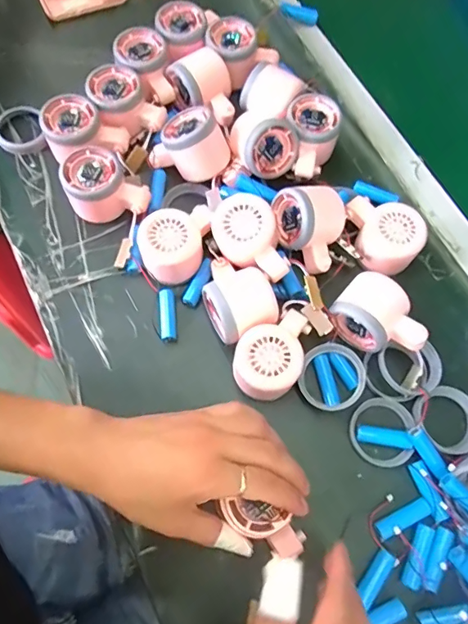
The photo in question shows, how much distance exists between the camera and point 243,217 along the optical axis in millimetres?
410

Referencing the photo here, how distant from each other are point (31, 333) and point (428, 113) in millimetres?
983

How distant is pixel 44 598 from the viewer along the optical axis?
0.463 metres

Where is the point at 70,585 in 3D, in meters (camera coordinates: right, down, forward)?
(-0.170, 0.285, 0.474)

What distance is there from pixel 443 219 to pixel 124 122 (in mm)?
356

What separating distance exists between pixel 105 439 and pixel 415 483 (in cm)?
26.5

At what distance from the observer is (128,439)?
329 mm

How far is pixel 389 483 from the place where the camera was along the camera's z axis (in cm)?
39.8

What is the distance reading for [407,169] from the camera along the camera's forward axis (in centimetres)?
51.0

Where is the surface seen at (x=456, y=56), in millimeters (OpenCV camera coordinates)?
(327, -375, 669)

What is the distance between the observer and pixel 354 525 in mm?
391

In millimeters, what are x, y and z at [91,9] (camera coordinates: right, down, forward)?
(-179, -379, 575)

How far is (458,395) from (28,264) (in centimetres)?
43.5

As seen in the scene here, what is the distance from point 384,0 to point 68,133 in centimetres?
49.0

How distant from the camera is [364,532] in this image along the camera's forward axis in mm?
386

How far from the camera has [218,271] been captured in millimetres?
440

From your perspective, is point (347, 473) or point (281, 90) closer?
point (347, 473)

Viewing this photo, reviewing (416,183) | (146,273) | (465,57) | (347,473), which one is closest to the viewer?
(347,473)

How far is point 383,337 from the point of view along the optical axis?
41.1 centimetres

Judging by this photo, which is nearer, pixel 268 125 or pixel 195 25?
pixel 268 125

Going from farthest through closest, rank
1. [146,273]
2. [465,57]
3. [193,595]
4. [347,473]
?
[465,57] → [146,273] → [347,473] → [193,595]

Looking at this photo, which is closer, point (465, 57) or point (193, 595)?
point (193, 595)

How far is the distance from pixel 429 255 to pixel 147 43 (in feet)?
1.244
